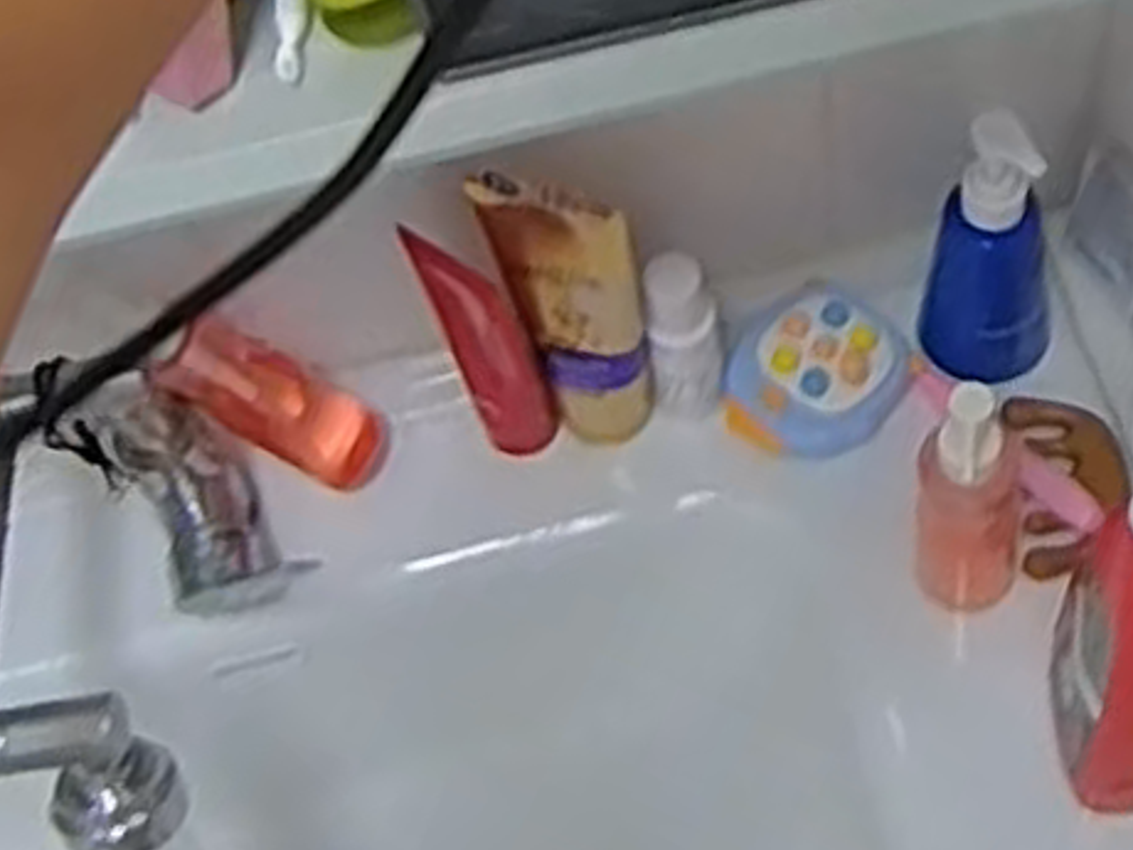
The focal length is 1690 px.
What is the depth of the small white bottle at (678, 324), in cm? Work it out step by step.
Edge pixels: (676, 251), (692, 418)
True size ≈ 8.2 cm
Size in pixels = √((692 − 676)² + (418 − 251)²) = 168 px
Depth = focal length × true size ÷ size in pixels = 1690 × 8.2 ÷ 168 = 82.5 cm
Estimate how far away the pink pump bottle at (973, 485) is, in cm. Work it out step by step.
Edge pixels: (973, 382), (964, 613)
True size ≈ 10.4 cm
Size in pixels = √((973 − 964)² + (613 − 382)²) = 231 px
Depth = focal length × true size ÷ size in pixels = 1690 × 10.4 ÷ 231 = 76.1 cm
